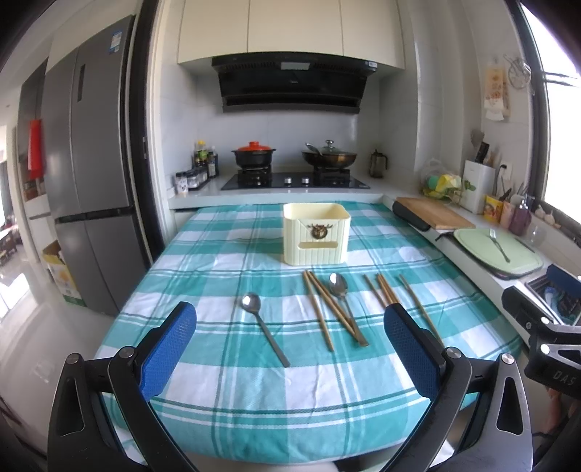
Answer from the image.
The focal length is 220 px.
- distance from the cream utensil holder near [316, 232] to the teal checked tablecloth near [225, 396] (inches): 15.4
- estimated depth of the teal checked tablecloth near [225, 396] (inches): 9.8
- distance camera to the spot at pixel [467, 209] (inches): 33.4
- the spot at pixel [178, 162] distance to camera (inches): 41.1
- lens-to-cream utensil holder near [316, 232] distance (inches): 20.5
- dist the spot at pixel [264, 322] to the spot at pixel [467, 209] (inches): 42.8
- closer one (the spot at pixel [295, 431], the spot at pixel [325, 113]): spot at pixel [295, 431]
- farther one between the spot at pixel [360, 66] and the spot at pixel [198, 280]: spot at pixel [360, 66]
